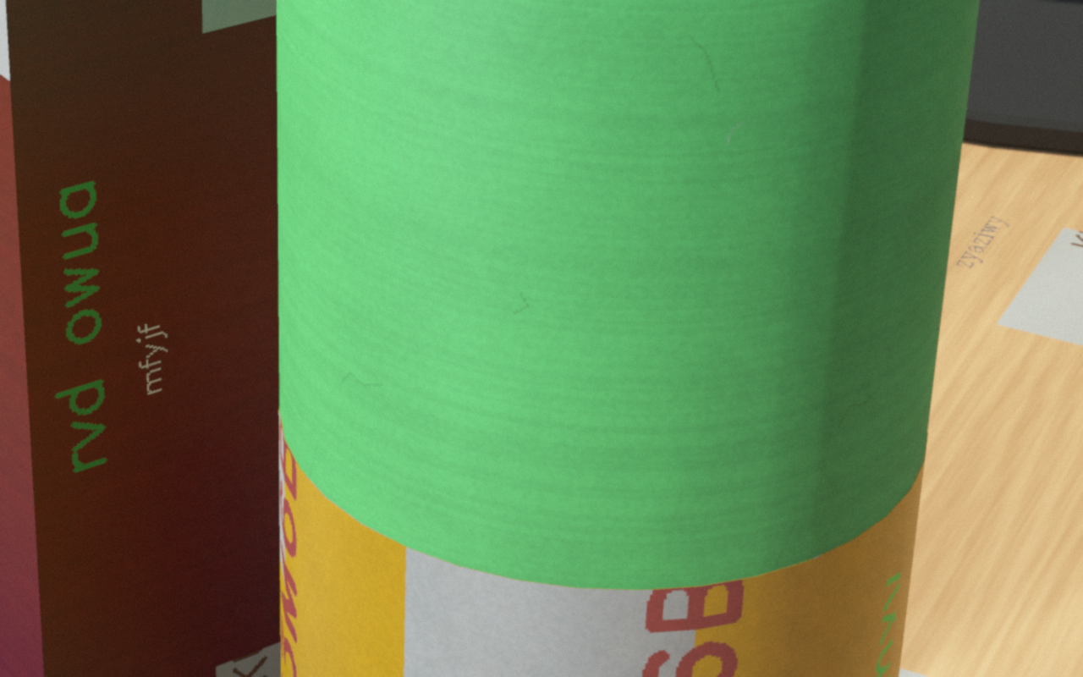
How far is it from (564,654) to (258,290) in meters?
0.111

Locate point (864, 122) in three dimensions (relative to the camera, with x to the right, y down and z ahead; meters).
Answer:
(0.037, -0.025, 0.339)

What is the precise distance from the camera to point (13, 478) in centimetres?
44.9

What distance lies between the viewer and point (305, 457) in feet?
1.245

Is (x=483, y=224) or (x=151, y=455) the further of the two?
(x=151, y=455)

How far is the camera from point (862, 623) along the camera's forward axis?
0.383 m

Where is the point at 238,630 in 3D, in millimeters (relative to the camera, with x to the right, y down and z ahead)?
(-50, 48, 483)

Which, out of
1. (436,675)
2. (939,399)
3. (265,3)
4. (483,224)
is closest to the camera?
(483,224)

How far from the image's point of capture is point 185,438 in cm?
45.9

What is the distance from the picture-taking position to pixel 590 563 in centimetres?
35.9

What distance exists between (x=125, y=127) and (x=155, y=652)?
0.094 meters

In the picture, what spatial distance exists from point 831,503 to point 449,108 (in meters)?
0.073

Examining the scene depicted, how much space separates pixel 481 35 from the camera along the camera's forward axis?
32.8 cm

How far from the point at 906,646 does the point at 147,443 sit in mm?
223

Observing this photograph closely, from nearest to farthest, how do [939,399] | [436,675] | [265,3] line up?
[436,675] < [265,3] < [939,399]

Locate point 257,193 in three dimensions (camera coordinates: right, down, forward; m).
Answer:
(-0.043, -0.022, 0.447)

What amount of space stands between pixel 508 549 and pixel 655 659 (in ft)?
0.079

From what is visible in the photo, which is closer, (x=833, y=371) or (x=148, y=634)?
(x=833, y=371)

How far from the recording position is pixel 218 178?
0.441m

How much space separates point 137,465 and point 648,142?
151 millimetres

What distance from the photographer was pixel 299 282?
36.8cm

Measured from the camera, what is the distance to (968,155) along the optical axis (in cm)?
83.2

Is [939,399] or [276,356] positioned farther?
[939,399]
